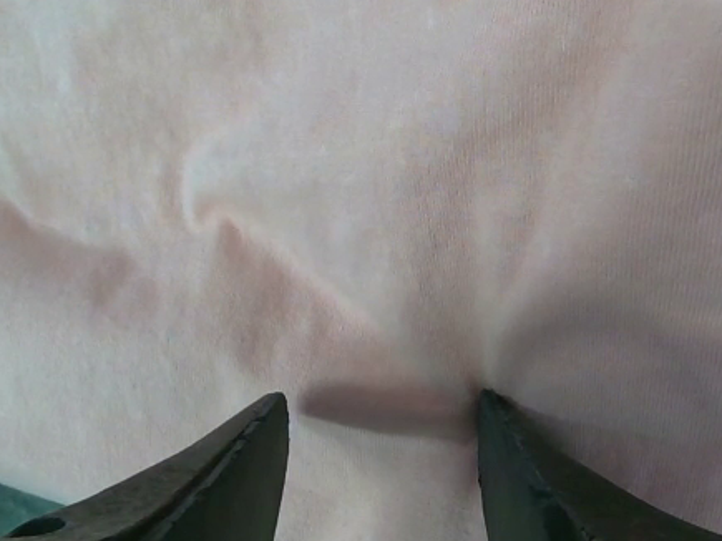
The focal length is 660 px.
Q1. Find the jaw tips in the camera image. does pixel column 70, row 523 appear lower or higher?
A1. In the camera image, pixel column 70, row 523 appears lower than the jaw tips.

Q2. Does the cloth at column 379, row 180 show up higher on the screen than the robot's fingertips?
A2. Yes.

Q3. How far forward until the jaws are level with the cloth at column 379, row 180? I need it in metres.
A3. 0.026 m in the pointing direction.

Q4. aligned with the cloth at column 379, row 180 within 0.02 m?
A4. no

